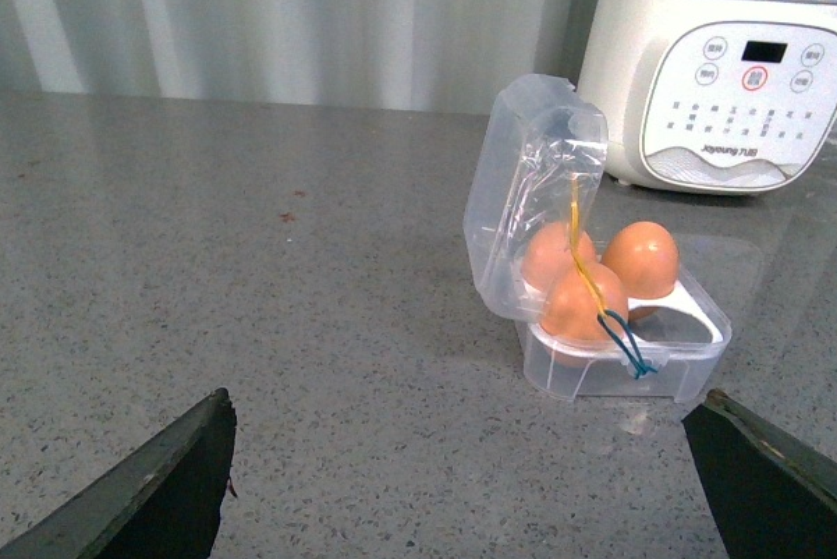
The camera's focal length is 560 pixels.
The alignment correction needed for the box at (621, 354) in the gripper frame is 0.087 metres right and 0.081 metres down.
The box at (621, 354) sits 0.173 metres from the gripper's fingertips.
